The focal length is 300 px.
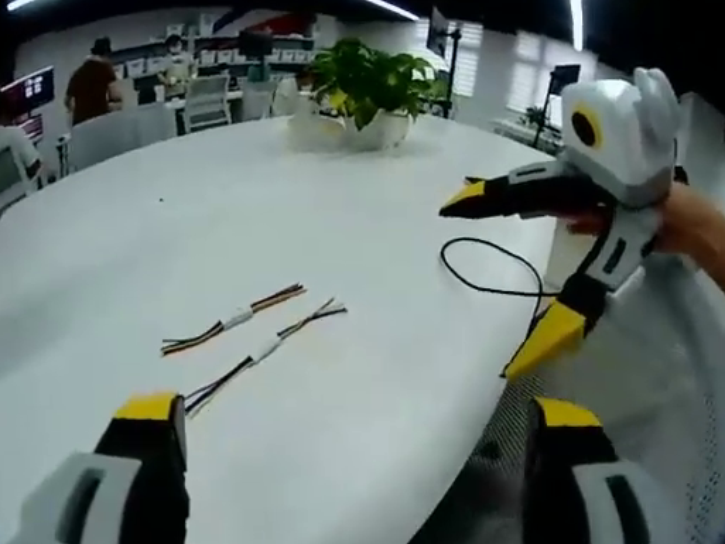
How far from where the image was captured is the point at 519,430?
0.200 m

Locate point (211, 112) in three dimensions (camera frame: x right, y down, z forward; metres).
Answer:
(-1.671, -1.734, 2.636)

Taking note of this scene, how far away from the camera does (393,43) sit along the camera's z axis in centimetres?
441.9

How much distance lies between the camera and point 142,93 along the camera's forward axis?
2875 mm

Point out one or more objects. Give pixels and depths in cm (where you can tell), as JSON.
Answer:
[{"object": "potted plant", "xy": [363, 82], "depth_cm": 64.6}, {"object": "black cord", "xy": [486, 283]}, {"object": "big round table", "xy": [338, 379], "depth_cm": 23.4}]

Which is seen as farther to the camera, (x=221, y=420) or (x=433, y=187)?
(x=433, y=187)

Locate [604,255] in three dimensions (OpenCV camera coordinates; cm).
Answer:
(14.0, -0.8, 13.1)

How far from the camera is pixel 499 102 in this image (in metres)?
3.868

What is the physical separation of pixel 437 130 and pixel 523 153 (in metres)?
0.447

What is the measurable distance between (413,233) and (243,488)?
38.3cm

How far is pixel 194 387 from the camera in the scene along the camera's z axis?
20.3 cm

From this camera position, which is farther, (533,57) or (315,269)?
(533,57)

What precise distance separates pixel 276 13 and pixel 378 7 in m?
1.943

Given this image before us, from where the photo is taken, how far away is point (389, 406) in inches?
8.59

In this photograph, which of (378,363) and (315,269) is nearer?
(378,363)

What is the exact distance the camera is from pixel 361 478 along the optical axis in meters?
0.169

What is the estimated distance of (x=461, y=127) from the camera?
1542 millimetres

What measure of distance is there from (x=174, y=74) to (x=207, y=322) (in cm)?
485.3
